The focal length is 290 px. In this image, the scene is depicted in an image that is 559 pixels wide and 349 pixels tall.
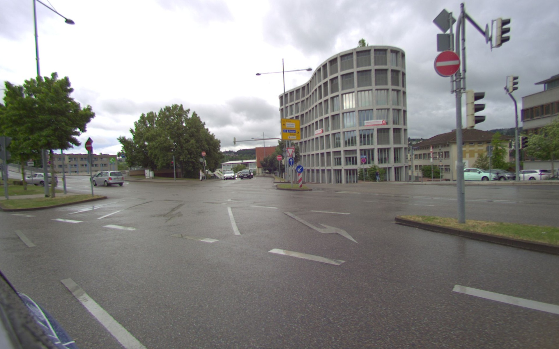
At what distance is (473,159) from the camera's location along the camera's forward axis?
6901cm

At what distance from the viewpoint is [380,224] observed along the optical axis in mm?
7842

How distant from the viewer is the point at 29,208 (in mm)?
12859

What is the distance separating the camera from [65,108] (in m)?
15.7

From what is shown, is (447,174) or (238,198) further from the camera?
(447,174)

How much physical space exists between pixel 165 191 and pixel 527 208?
2258cm

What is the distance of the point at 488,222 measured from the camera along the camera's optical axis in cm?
690

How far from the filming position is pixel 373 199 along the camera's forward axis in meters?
14.3

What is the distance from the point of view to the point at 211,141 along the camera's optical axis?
54.2 meters

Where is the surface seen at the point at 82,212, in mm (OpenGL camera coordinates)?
(-7898, -1549, -11923)

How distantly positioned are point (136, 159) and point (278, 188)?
113ft

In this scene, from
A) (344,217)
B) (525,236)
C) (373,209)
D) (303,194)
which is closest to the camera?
(525,236)

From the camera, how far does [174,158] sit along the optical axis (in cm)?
4565

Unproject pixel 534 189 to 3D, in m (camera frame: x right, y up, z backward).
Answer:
(14.95, -0.90, -16.78)

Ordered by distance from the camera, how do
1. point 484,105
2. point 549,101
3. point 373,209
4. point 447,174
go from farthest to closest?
point 447,174 → point 549,101 → point 373,209 → point 484,105

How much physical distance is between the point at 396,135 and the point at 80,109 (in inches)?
2060

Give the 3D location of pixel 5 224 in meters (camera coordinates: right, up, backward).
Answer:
(-8.80, -1.62, -9.47)

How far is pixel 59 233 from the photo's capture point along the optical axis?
763cm

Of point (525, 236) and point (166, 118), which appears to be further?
point (166, 118)

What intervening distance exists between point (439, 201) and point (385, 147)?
44658 mm

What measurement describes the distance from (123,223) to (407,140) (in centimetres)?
5942

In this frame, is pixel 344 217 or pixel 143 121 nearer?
pixel 344 217

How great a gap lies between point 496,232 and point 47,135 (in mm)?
19369
